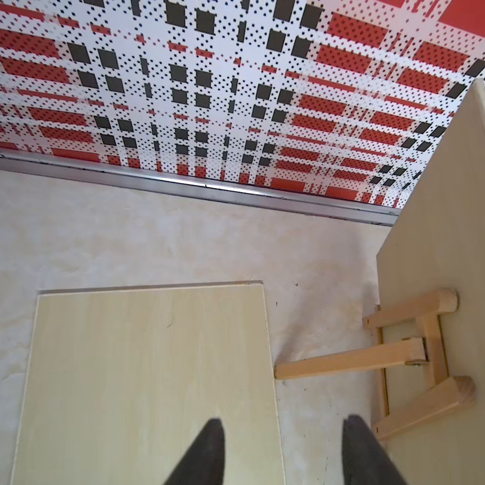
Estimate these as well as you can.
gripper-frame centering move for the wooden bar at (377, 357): 0.093 m to the right, then 0.121 m down
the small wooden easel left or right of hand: right
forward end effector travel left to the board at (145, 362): 0.234 m
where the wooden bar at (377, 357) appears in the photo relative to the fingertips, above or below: above
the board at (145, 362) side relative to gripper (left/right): left
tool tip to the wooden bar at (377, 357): 0.222 m
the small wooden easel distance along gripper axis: 0.097 m
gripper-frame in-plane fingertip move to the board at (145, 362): 0.179 m to the left, then 0.197 m down
